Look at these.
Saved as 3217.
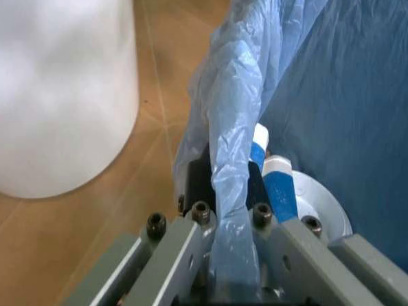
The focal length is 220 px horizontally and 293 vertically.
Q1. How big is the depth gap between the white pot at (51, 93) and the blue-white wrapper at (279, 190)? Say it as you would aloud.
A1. Five centimetres

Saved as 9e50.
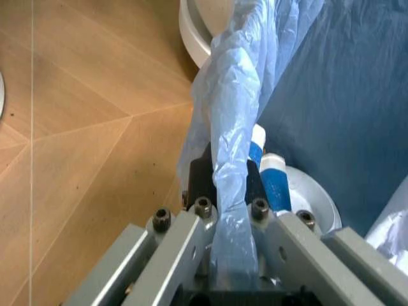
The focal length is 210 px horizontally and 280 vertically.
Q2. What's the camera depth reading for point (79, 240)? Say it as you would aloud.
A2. Thirty-seven centimetres

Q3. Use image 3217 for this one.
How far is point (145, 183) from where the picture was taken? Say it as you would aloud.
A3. Forty-five centimetres

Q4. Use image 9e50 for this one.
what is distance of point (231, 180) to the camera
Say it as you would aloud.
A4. Nine centimetres

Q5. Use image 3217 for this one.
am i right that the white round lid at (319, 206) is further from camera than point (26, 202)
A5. No

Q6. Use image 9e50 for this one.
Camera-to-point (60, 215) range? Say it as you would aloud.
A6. Thirty-eight centimetres

